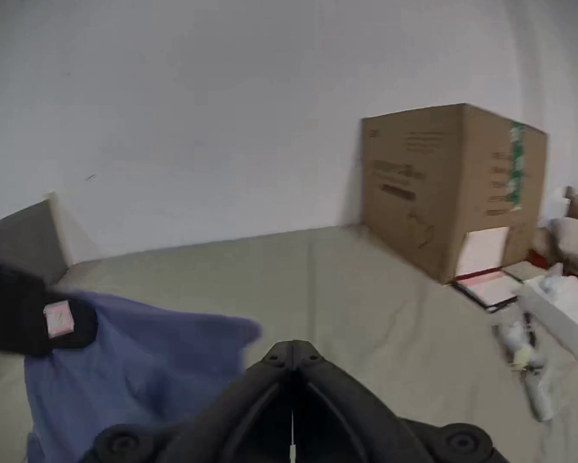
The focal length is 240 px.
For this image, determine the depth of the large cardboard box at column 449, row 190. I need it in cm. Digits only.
55.7
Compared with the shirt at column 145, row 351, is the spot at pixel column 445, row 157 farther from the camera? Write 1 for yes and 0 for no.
1
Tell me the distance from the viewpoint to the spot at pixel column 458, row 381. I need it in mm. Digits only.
309
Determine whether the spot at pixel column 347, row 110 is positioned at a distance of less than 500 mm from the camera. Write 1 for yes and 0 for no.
0
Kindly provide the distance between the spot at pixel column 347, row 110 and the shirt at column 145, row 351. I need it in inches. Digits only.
43.8
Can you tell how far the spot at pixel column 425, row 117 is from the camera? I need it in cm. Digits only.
60.3
